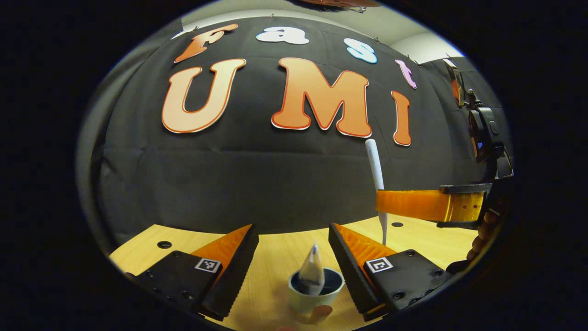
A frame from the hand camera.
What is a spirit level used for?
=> It's used to check whether a surface is perfectly horizontal or vertical.
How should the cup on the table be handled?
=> Grip it gently by its sides and keep it upright so that what's inside doesn't fall out.
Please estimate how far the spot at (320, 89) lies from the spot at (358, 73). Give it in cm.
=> The estimated distance from the spot at (358, 73) to the spot at (320, 89) is 24.5 cm.
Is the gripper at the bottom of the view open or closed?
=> It's open.
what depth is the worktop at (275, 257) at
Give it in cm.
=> The range from the camera to the worktop at (275, 257) is 34.8 cm.
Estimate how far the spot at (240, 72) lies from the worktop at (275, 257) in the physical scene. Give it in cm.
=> A string stretched from the worktop at (275, 257) to the spot at (240, 72) would measure 67.0 cm.
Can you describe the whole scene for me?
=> A wide, rounded view shows a light wooden table with a black cloth hanging behind it. Large letters on the cloth spell "Fast UMI", and a gripper reaches in from the bottom towards a small cup with something pointed standing in it. On the right, an orange gripper finger is next to a thin, pale upright stick.
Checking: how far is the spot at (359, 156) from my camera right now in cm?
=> The camera sees the spot at (359, 156) at a depth of 50.9 cm.
